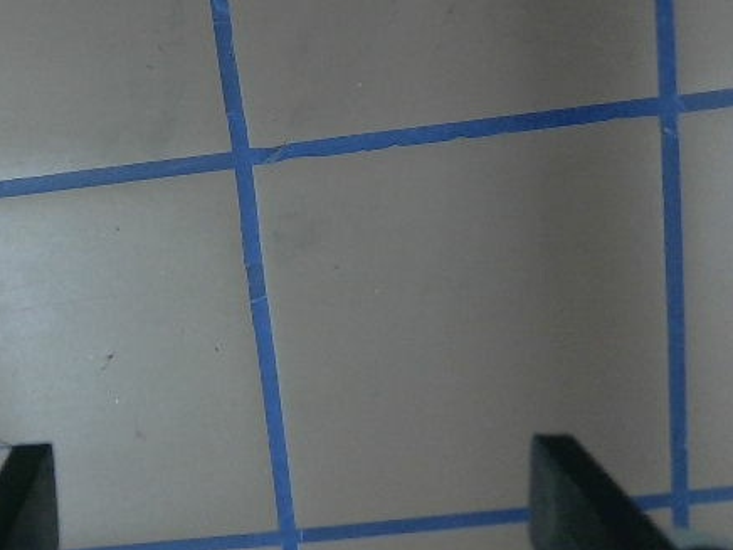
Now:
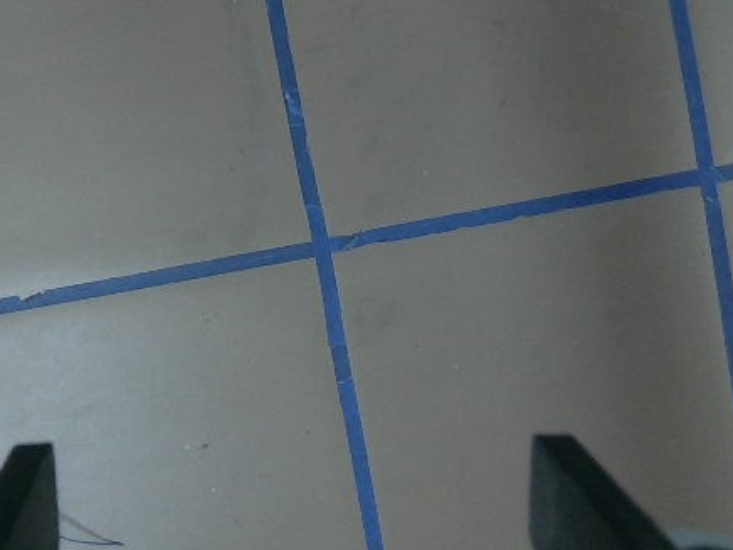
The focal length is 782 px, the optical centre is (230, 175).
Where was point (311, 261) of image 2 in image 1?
[230, 173]
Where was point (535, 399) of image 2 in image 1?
[457, 330]
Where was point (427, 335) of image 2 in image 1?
[349, 258]
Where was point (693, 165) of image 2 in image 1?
[654, 92]
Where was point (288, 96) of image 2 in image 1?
out of view
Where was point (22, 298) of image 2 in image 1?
out of view
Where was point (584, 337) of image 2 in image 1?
[515, 269]
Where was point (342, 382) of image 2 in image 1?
[256, 301]
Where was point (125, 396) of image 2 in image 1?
[28, 301]
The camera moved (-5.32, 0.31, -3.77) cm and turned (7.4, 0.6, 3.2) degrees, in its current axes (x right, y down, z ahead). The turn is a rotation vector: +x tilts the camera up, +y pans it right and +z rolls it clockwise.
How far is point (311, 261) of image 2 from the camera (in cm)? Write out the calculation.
Same point in image 1: (230, 173)
Lens distortion: small
Without the rotation = (230, 173) rotated by (-7.4, -0.6, -3.2) degrees = (224, 275)
Parallax in x = 224 − 311 = -87 px
Pixels from centre = 224 − 230 = -6 px
Depth = (focal length × move right − pixels from centre × move ahead) / parallax = (782 × (-5.32) − (-6) × (-3.77)) / (-87) = (-4160.24 − 22.62) / (-87) = -4182.86 / (-87) = 48.1 cm
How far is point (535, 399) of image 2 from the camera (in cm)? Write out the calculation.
Same point in image 1: (457, 330)
Lens distortion: small
Without the rotation = (457, 330) rotated by (-7.4, -0.6, -3.2) degrees = (467, 424)
Parallax in x = 467 − 535 = -68 px
Pixels from centre = 467 − 230 = 237 px
Depth = (focal length × move right − pixels from centre × move ahead) / parallax = (782 × (-5.32) − 237 × (-3.77)) / (-68) = (-4160.24 − (-893.49)) / (-68) = -3266.75 / (-68) = 48.0 cm
